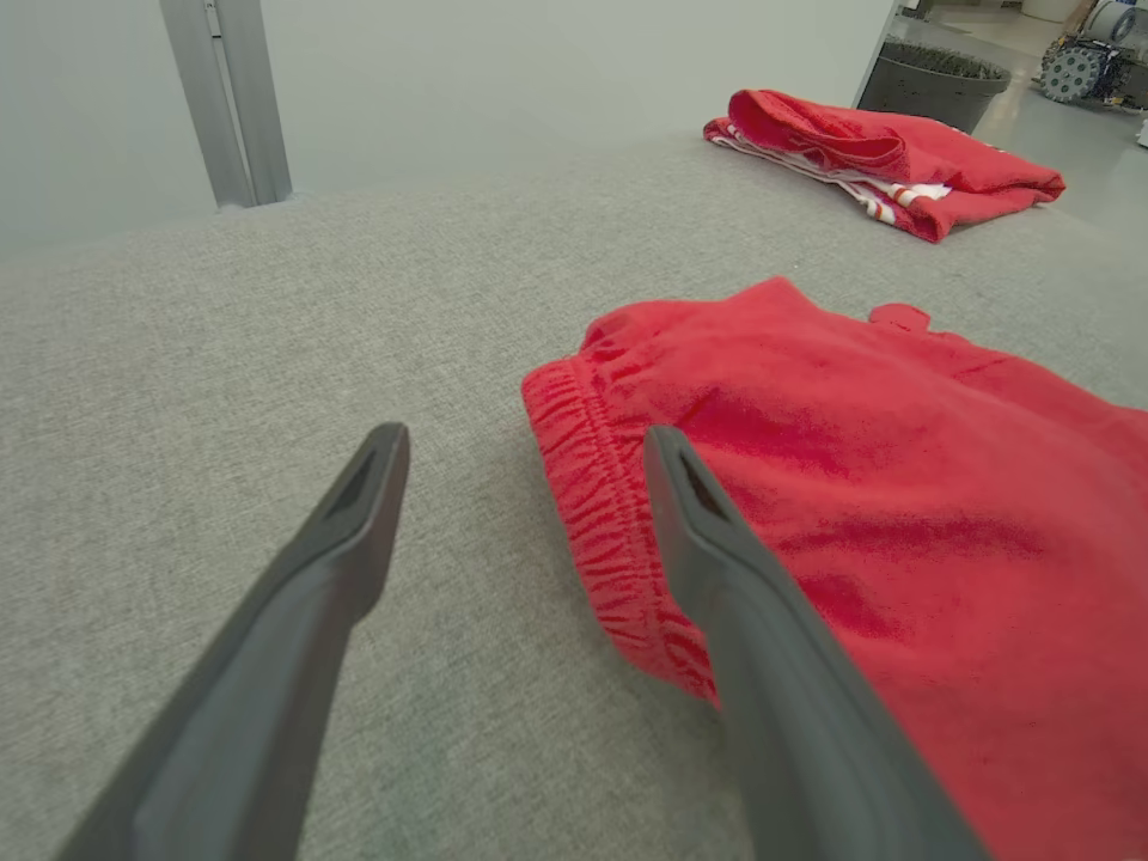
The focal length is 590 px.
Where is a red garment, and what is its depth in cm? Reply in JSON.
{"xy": [932, 181], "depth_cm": 35.5}
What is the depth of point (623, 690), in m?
0.135
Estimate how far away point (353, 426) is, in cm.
18.5
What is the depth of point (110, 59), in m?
0.458
